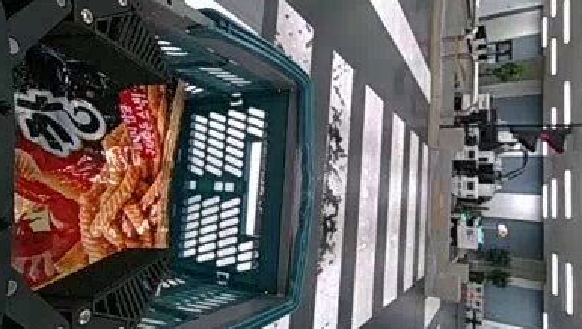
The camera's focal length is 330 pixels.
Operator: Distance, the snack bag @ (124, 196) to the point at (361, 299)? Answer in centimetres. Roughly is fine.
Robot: Around 311 centimetres.
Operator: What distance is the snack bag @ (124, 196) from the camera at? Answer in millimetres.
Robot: Around 256 millimetres.
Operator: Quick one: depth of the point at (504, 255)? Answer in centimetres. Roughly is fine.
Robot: Around 1228 centimetres.
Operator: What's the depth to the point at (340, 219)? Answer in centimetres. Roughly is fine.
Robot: Around 259 centimetres.
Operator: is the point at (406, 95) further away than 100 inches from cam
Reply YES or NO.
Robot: YES.
